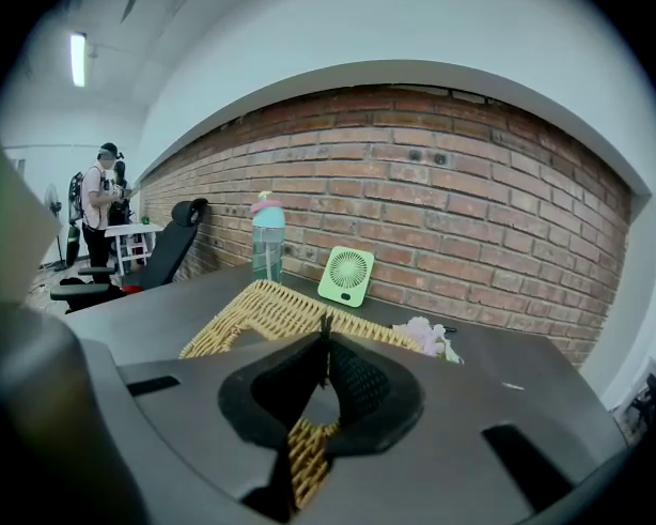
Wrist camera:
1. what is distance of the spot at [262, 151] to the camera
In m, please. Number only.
0.566
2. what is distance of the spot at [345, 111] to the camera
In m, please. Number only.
0.410
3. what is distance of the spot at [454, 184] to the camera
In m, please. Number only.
0.347
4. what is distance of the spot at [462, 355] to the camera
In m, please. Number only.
0.265
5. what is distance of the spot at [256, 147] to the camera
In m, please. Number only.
0.573
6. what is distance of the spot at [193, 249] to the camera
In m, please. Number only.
0.944
